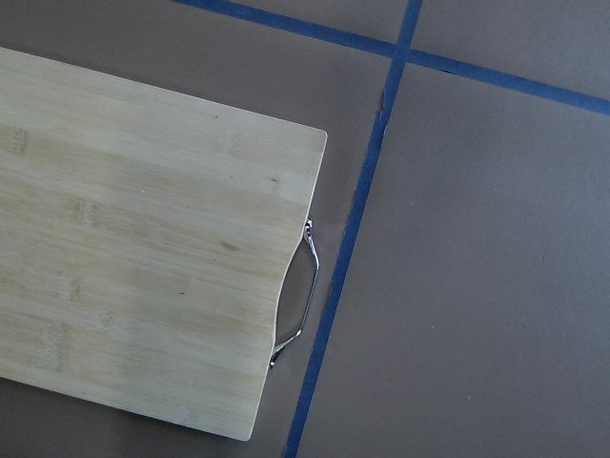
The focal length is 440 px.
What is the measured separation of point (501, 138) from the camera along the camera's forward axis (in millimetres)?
329

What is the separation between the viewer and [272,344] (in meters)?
0.333

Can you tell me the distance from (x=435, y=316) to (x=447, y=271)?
0.036 meters

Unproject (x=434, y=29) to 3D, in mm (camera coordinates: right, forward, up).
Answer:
(94, 325, 146)

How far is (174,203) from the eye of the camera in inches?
12.84

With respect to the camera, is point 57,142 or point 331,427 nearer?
point 57,142

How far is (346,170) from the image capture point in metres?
0.333

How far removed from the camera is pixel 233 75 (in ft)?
1.083

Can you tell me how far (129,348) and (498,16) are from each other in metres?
0.370

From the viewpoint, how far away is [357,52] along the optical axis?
32.7 cm

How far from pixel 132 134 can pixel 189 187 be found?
0.057 metres

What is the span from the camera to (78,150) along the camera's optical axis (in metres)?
0.325

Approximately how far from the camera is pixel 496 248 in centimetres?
33.5

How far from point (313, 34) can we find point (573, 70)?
0.637 ft

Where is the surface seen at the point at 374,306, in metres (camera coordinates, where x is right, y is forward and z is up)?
(0.052, 0.340, -0.061)

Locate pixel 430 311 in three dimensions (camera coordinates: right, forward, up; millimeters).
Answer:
(95, 339, -65)

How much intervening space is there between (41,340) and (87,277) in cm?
6.1

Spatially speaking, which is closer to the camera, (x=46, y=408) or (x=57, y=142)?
(x=57, y=142)

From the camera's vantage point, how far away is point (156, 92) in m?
0.324

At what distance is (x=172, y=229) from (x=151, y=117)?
3.29 inches
